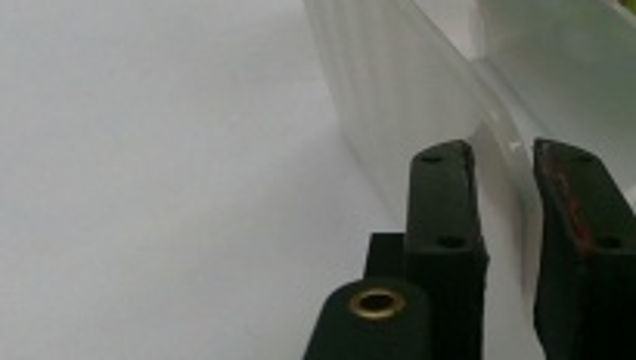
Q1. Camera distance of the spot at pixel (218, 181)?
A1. 8.4 inches.

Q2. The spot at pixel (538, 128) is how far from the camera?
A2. 7.7 inches.

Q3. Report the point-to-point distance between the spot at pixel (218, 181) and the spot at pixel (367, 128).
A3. 2.2 inches.

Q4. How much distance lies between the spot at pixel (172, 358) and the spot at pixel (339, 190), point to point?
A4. 2.5 inches.

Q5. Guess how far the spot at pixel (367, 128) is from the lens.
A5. 7.1 inches.

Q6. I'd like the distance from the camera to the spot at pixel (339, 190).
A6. 8.0 inches.

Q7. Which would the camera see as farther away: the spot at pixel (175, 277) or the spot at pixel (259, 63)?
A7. The spot at pixel (259, 63).

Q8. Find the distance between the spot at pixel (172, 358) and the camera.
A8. 7.0 inches.

